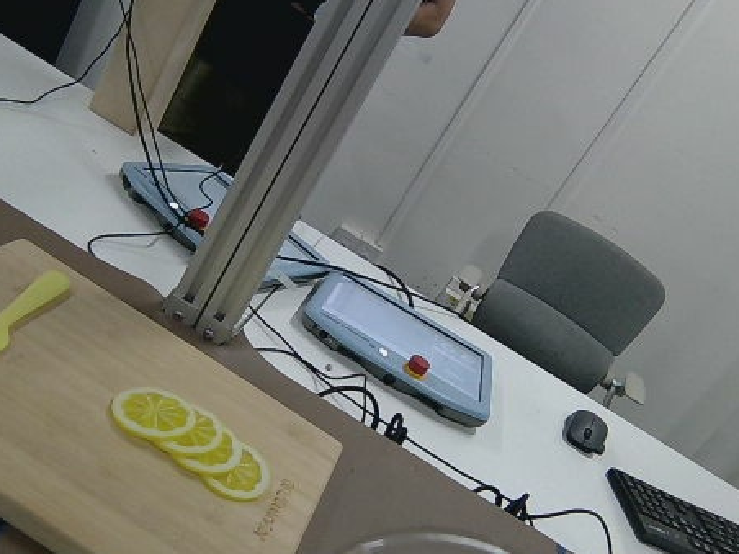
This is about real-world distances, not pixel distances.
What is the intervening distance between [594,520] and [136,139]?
94.6cm

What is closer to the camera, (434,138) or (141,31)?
(141,31)

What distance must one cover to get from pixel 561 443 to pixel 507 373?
170 millimetres

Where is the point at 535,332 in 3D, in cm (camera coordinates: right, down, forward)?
(46.6, 15.6, 213.0)

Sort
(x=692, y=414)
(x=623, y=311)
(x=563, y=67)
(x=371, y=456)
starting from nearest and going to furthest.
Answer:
(x=371, y=456) < (x=623, y=311) < (x=563, y=67) < (x=692, y=414)

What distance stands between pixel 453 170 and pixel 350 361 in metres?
1.63

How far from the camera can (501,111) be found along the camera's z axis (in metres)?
2.47

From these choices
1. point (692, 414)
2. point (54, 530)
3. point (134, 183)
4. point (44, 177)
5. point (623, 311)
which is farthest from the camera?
point (692, 414)

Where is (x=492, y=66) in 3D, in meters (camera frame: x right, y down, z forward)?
(0.392, -0.671, 2.415)

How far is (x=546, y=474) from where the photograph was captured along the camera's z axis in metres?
1.06

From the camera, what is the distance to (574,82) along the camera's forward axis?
2.40 m

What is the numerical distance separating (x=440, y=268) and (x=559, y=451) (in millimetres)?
1569

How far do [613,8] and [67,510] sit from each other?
2.30m

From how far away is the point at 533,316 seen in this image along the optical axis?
2141 millimetres

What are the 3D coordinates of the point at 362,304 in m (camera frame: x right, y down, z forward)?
(-0.011, 0.042, 1.137)

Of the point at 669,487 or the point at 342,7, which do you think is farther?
the point at 669,487

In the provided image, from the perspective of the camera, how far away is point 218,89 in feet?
5.15

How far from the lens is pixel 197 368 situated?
61.8cm

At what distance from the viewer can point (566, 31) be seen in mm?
2355

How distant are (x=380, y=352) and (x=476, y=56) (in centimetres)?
164.0

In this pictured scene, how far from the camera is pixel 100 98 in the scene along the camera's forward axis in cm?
130.1

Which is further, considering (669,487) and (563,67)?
(563,67)

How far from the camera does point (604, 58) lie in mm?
2363
